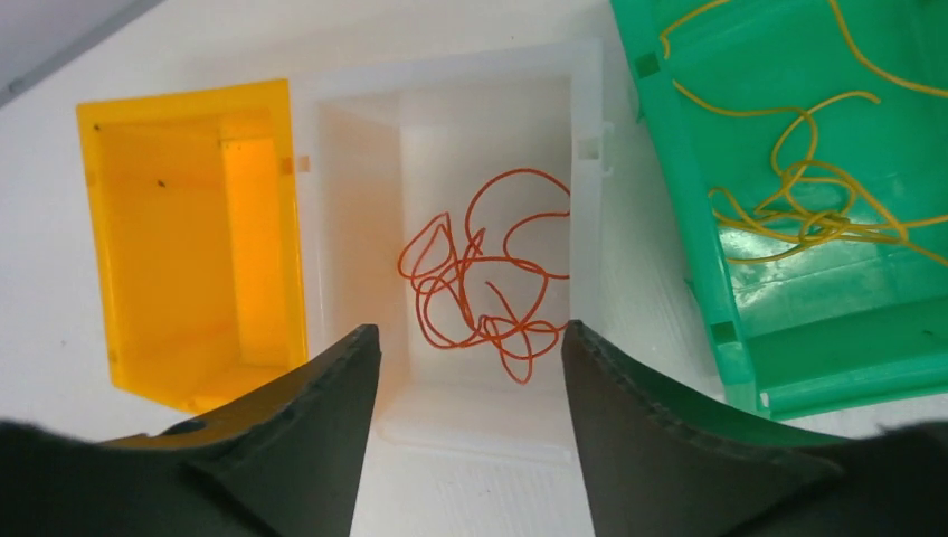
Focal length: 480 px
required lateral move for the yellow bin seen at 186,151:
Left.
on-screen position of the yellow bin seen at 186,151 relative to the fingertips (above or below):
Above.
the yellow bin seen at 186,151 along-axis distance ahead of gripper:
140 millimetres.
